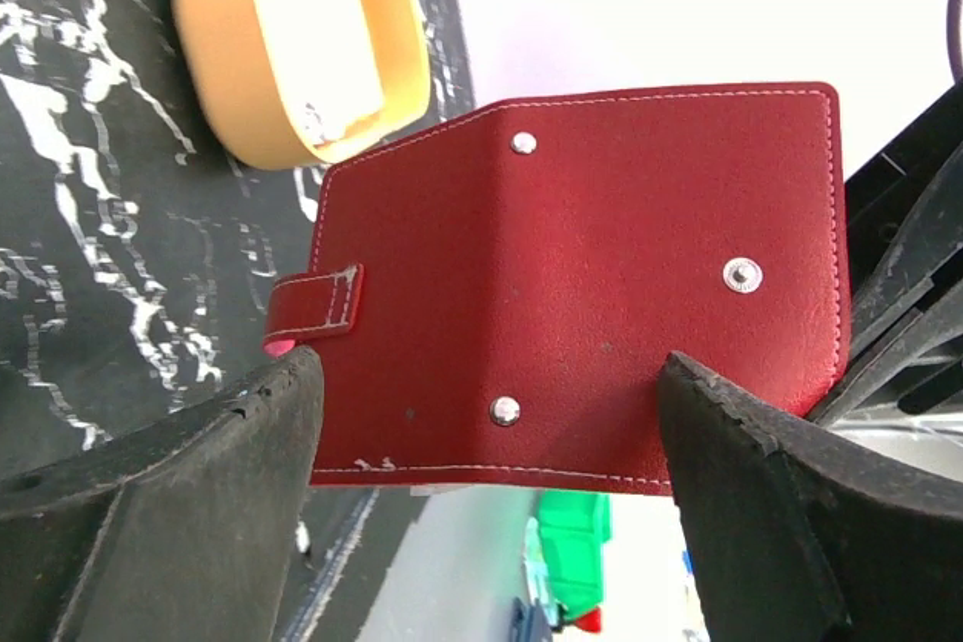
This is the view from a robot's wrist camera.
Question: Lateral shift needed to align the end effector with the wallet seen at x=587, y=234?
A) left: 2.5 centimeters B) right: 2.5 centimeters
Answer: B

Question: how far ahead along the gripper direction is the wallet seen at x=587, y=234
A) 6.8 centimeters B) 3.1 centimeters
Answer: B

